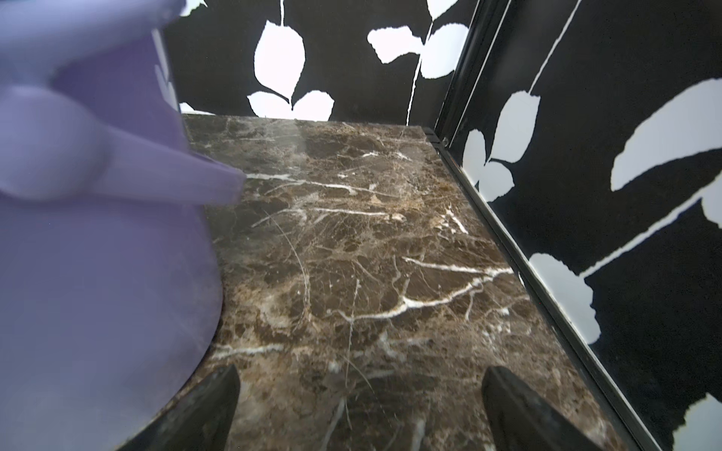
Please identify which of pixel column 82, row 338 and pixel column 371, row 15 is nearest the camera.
pixel column 82, row 338
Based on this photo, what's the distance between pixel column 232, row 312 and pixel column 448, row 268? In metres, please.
0.199 m
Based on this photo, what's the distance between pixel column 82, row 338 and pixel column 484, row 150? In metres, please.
0.482 m
